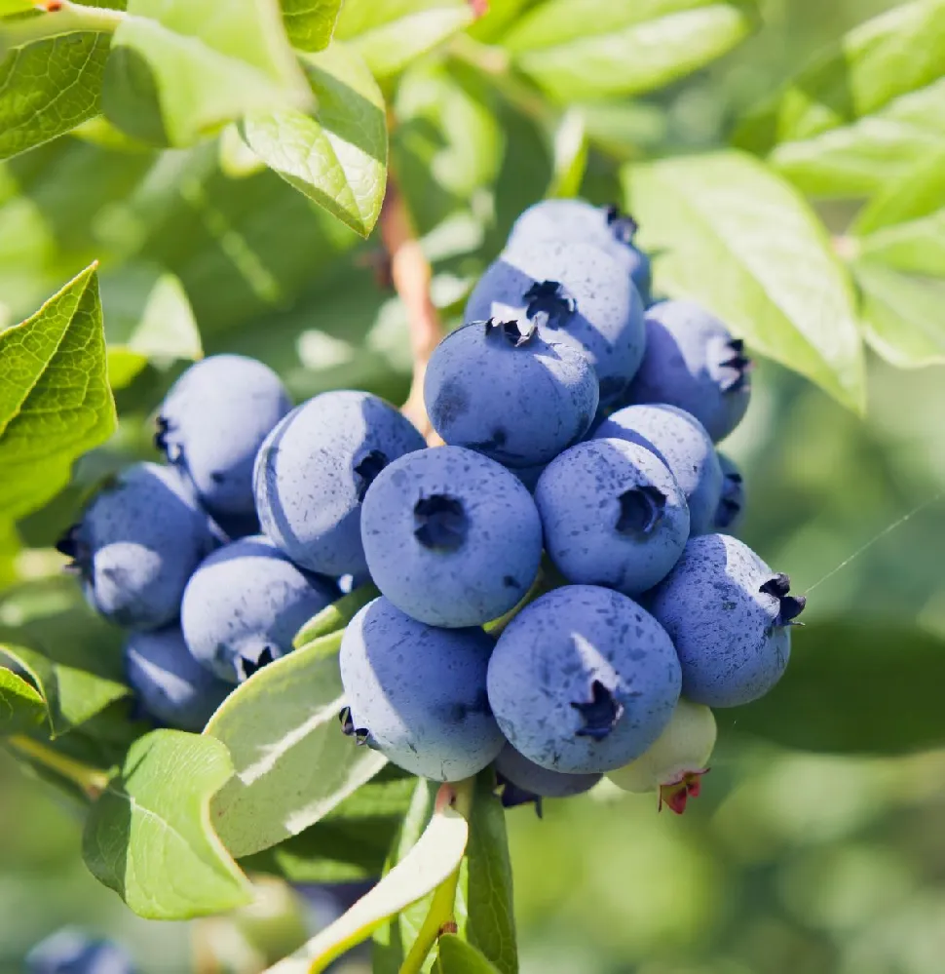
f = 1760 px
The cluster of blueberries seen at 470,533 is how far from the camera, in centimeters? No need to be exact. 13 cm
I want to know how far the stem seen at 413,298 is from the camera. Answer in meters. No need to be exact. 0.18 m
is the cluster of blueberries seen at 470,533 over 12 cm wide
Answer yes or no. no
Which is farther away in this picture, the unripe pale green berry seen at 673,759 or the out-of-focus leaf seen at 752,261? the out-of-focus leaf
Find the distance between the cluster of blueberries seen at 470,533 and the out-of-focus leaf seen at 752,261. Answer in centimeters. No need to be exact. 6 cm
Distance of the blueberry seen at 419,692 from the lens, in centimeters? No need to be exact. 14 cm
